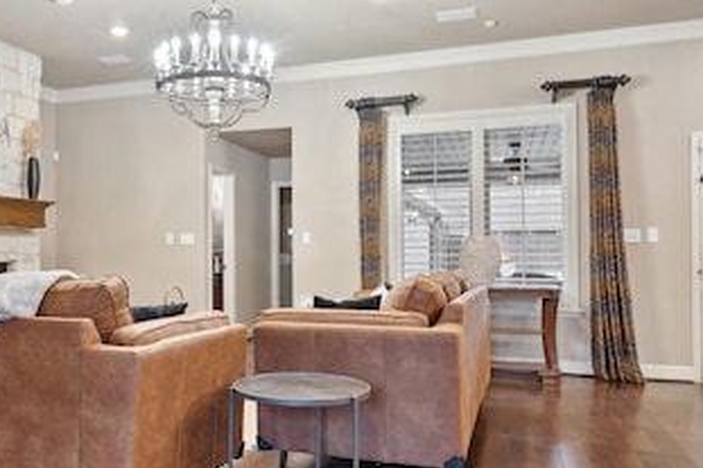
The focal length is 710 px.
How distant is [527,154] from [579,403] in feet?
7.28

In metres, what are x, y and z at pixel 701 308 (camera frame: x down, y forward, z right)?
(0.60, 5.99, 2.67)

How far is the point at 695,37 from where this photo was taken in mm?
6090

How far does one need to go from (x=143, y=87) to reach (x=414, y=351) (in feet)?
17.2

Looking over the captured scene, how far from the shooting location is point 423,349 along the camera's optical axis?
2.98m

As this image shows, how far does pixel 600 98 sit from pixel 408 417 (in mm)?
3956

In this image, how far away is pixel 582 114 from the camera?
20.5 feet

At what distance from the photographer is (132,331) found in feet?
7.51

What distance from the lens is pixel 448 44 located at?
6.31 meters

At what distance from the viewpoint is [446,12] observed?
18.0 ft

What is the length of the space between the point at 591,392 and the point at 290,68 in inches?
151

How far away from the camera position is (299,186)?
6.85 metres

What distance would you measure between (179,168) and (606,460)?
4.93 meters

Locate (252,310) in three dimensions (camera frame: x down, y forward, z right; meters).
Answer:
(0.94, 8.47, -1.23)

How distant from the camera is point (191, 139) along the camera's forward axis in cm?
709

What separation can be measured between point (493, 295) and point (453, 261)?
702mm

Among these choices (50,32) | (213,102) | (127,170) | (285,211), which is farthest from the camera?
(285,211)

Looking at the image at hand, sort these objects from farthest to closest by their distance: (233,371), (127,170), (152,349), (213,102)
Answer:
(127,170) → (213,102) → (233,371) → (152,349)

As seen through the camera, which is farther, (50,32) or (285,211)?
(285,211)

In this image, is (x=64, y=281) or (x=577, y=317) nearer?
(x=64, y=281)

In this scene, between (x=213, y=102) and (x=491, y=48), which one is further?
(x=491, y=48)

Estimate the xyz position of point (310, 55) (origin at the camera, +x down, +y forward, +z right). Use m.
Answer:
(-1.60, 6.46, -0.39)

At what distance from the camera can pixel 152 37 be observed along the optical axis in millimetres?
5761
